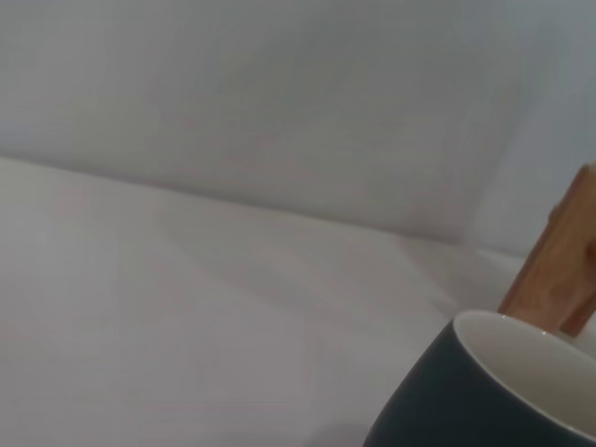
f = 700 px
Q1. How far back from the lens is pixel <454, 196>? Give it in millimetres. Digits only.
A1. 652

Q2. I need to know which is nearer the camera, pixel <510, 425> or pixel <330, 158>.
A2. pixel <510, 425>

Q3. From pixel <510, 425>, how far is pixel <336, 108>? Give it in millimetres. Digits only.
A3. 351

